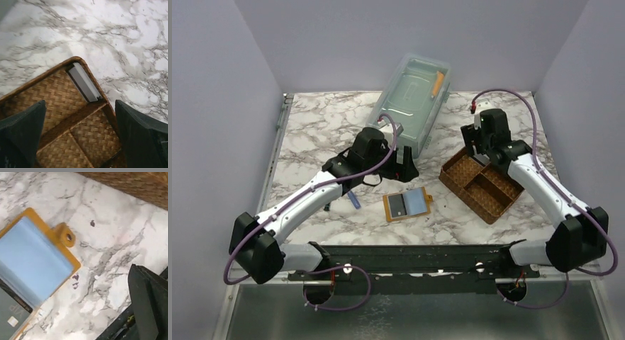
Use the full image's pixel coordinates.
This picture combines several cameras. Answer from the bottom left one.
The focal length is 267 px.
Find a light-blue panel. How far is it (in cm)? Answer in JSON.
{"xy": [27, 262], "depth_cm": 31.3}
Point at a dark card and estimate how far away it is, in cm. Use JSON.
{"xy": [2, 314], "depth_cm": 30.6}
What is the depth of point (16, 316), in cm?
31.4
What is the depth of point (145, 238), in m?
0.426
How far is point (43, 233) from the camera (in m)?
0.319
